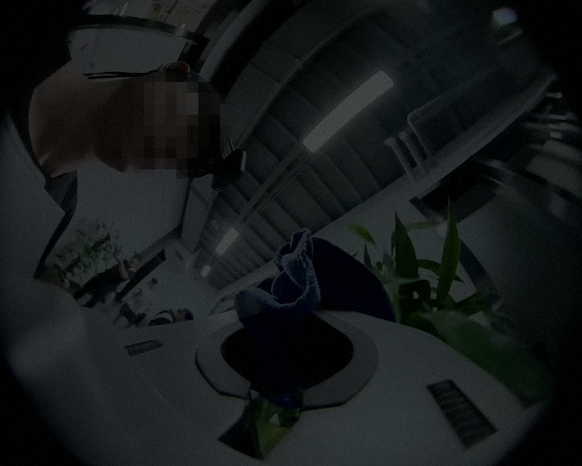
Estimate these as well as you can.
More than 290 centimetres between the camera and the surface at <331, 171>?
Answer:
No
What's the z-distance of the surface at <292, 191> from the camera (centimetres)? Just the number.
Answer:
246
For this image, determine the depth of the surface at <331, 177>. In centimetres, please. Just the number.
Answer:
210
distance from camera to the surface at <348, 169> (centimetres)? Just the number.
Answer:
194
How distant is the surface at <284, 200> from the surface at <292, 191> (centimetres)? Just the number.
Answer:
26
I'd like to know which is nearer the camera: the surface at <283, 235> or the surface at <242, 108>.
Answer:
surface at <242, 108>
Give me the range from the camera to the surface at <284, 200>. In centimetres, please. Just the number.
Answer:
263
